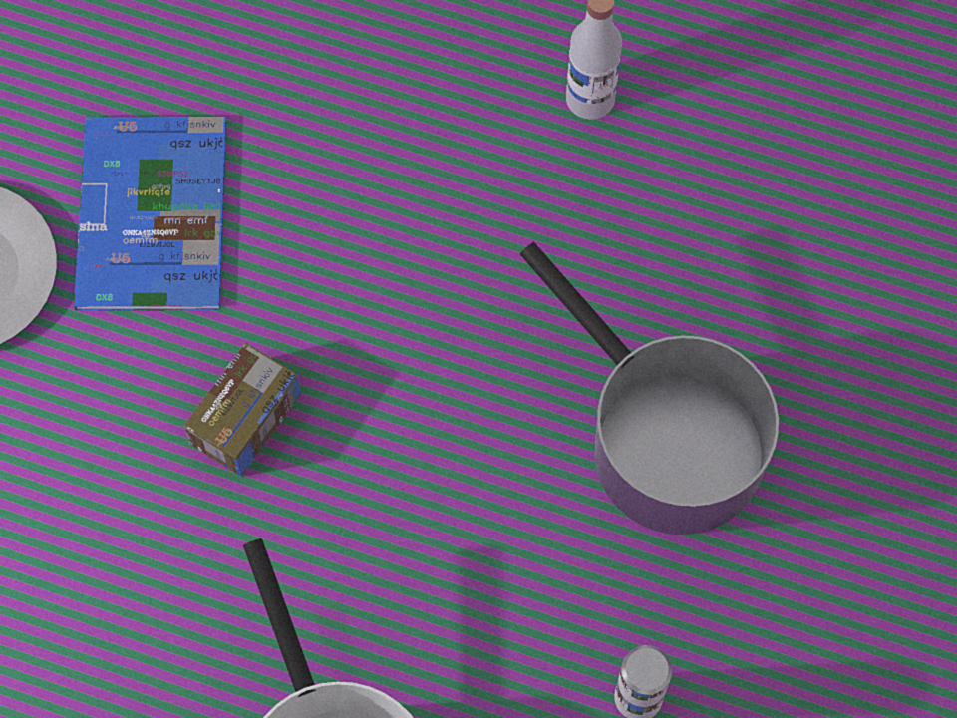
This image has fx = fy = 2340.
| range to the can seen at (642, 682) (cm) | 246 |
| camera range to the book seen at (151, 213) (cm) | 278 |
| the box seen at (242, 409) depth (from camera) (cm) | 264 |
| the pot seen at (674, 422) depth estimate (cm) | 270 |
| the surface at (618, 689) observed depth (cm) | 252 |
